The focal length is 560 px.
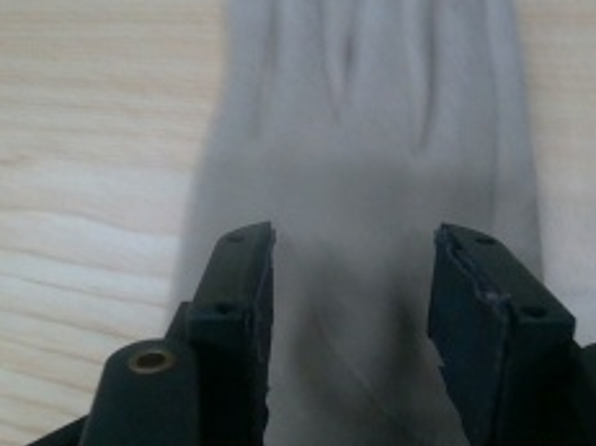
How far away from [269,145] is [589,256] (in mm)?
82

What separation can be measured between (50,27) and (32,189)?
0.212ft

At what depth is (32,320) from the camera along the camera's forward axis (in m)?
0.141

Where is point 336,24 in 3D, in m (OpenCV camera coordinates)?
(0.011, -0.058, 0.167)

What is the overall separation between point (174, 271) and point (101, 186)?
0.036m

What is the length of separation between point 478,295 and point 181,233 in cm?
8.8

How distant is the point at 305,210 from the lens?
0.131m

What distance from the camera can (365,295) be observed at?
115 millimetres

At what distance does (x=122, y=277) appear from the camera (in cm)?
14.3

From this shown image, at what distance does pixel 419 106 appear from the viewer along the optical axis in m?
0.141

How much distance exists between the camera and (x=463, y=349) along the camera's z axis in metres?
0.085

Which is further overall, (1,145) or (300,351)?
(1,145)

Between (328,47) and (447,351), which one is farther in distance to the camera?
(328,47)

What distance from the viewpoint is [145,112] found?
0.550 ft

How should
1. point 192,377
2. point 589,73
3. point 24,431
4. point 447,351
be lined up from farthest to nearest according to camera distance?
point 589,73, point 24,431, point 447,351, point 192,377

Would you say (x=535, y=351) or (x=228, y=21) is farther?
(x=228, y=21)

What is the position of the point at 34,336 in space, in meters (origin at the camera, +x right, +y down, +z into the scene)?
(-0.066, 0.028, 0.138)

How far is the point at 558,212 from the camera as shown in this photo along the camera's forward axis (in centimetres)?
13.6

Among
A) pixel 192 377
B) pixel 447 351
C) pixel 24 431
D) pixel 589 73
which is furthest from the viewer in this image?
pixel 589 73

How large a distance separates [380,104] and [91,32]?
10.4 cm

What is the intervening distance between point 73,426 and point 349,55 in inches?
4.93

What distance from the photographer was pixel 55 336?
0.138 meters

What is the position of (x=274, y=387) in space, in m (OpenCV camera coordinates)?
(-0.004, 0.032, 0.106)
